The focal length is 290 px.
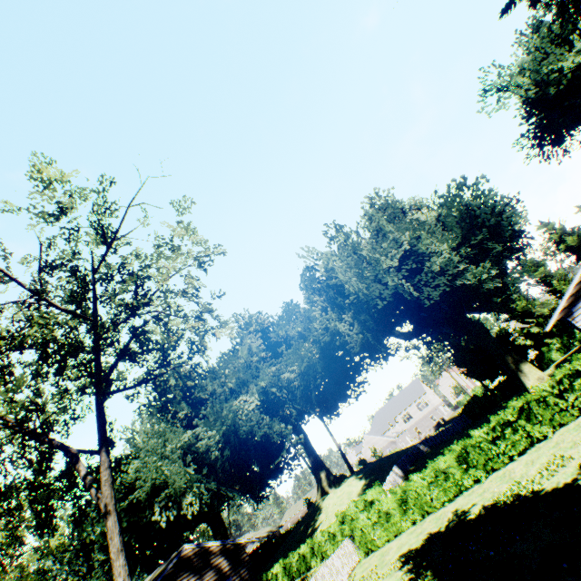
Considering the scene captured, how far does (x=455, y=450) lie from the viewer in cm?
1625

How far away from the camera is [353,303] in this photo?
3016 cm

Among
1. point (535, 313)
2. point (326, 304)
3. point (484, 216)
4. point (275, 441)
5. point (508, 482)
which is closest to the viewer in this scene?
point (508, 482)

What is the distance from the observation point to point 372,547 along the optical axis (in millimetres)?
17688

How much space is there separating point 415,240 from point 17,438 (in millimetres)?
27631

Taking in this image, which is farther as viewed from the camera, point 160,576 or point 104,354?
point 160,576

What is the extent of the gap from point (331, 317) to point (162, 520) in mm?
23857

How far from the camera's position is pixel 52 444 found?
12523 mm

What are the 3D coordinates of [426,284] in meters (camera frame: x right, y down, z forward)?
(11.63, -0.51, 24.89)

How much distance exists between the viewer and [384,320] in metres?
30.3

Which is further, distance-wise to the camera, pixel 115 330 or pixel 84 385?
pixel 84 385

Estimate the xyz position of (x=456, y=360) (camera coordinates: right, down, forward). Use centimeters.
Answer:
(2887, 1226, 5062)

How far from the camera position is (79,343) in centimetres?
1327

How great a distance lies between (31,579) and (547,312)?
64164 millimetres

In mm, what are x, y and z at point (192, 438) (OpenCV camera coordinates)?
(-10713, 16294, 31891)

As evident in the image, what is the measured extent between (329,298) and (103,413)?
22459 millimetres

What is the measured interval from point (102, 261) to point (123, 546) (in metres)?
12.4

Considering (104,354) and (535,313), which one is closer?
(104,354)

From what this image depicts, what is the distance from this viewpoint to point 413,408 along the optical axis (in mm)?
72500

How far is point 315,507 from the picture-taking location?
41.6 metres

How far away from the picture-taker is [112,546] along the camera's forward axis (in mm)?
11883

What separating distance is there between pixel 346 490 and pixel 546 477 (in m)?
33.8

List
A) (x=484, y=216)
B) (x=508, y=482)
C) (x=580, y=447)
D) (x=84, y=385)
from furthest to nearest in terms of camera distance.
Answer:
(x=484, y=216) > (x=84, y=385) > (x=508, y=482) > (x=580, y=447)
